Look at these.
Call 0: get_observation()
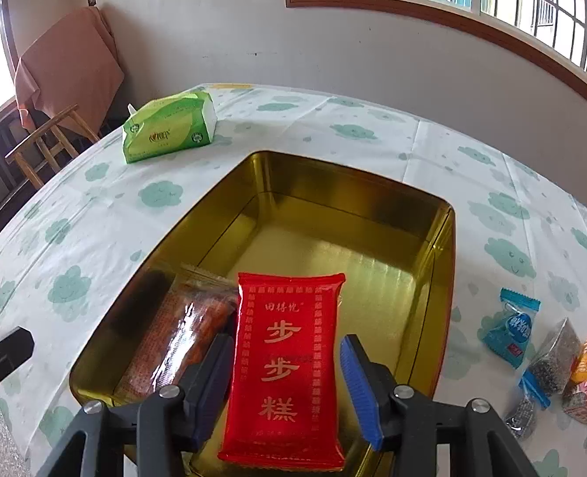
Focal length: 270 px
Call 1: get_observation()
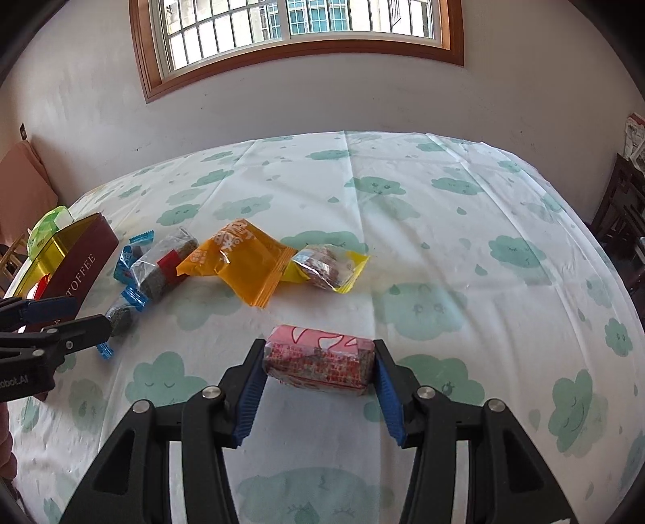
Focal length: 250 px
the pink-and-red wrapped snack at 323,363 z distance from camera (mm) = 100
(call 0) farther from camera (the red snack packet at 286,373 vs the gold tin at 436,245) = gold tin
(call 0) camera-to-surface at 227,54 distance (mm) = 1160
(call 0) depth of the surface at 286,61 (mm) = 1063
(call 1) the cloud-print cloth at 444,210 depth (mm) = 218
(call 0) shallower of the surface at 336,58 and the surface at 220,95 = surface at 220,95
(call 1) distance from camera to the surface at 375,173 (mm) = 281
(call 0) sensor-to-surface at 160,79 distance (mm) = 1467
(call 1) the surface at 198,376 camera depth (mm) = 129
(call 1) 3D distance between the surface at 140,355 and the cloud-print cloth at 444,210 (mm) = 293
